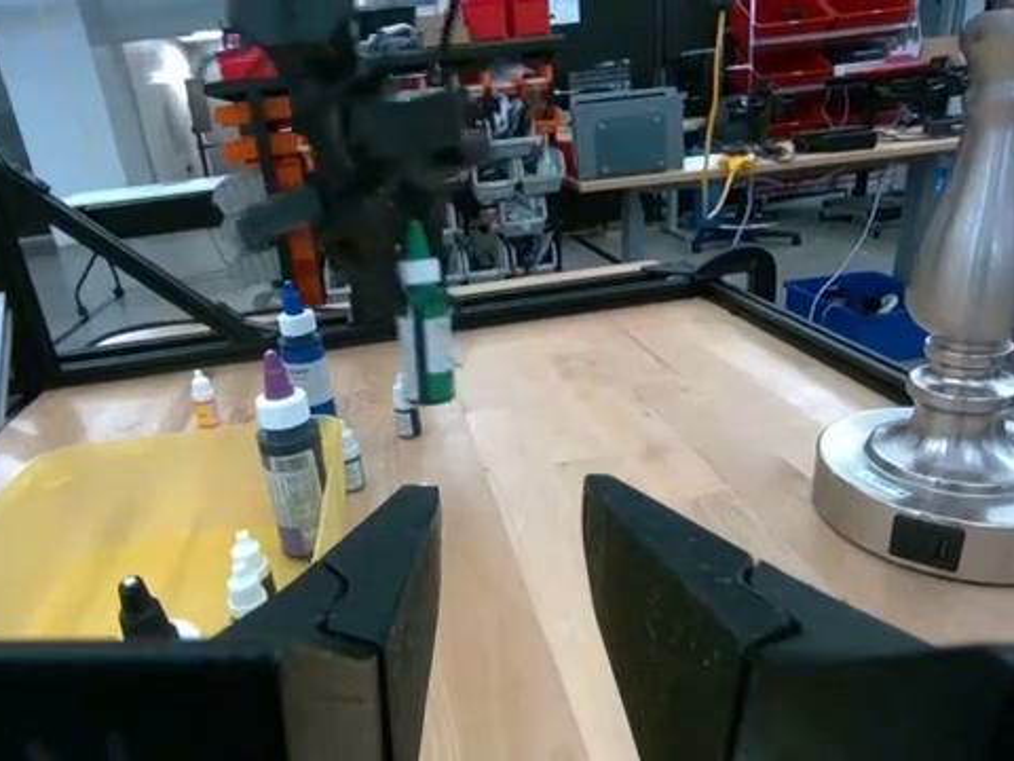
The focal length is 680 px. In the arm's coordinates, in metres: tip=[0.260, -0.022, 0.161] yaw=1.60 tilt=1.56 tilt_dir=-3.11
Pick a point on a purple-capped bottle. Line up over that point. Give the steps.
Purple-capped bottle: at (290, 436)
Where the gripper would land: below the picture
Gap right in the picture ≈ -0.104 m
Gap up in the picture ≈ 0.223 m
Picture right, in the arm's axes = (cos(yaw), sin(yaw)) = (cos(1.60), sin(1.60)) = (-0.029, 1.000)
Picture up, in the arm's axes = (-sin(yaw), cos(yaw)) = (-1.000, -0.029)
Move = gap right × picture right + gap up × picture up = -0.104 × (-0.029, 1.000) + 0.223 × (-1.000, -0.029) = (-0.220, -0.110) m
New position = tip + move = (0.260, -0.022) + (-0.220, -0.110) = (0.040, -0.132) m
Length of the move = √((-0.220)² + (-0.110)²) = 0.246 m
Lined up before the move (within 0.02 m)? 0.246 ≥ 0.02, so no
